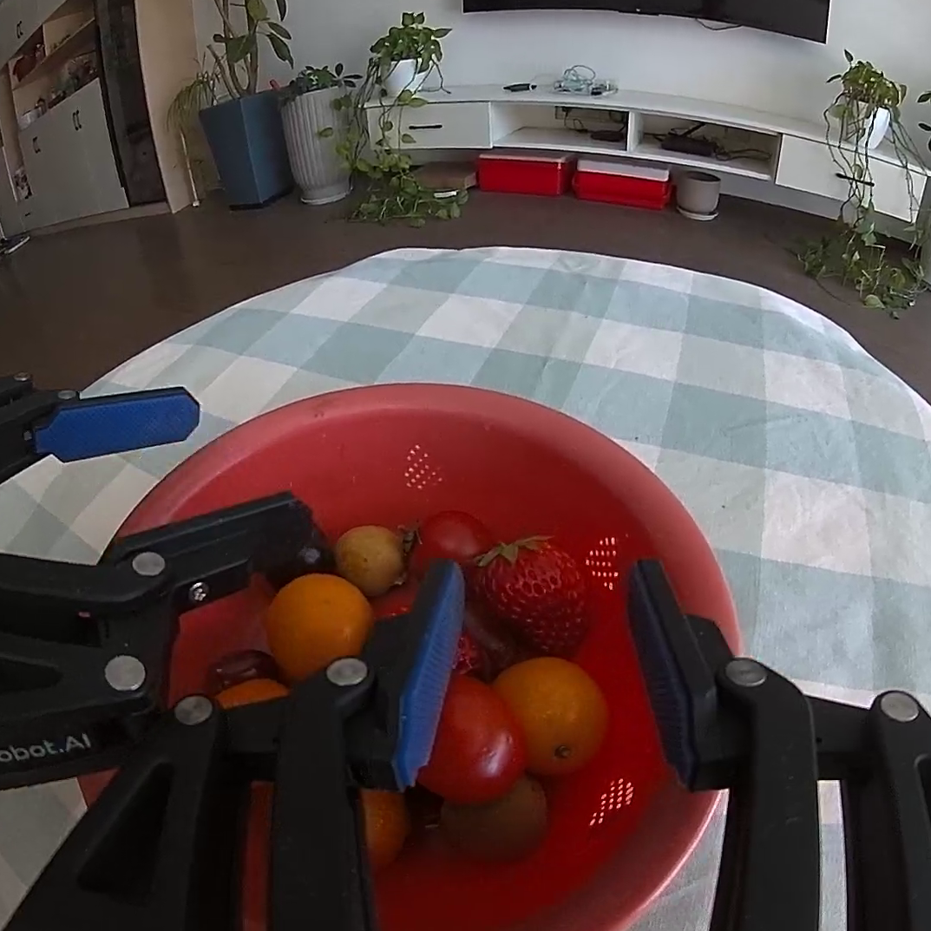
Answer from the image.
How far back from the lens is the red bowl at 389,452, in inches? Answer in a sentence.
The camera is separated from the red bowl at 389,452 by 7.8 inches.
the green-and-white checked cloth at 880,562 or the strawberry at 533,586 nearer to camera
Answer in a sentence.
For the green-and-white checked cloth at 880,562 versus the strawberry at 533,586, closer to the camera is the strawberry.
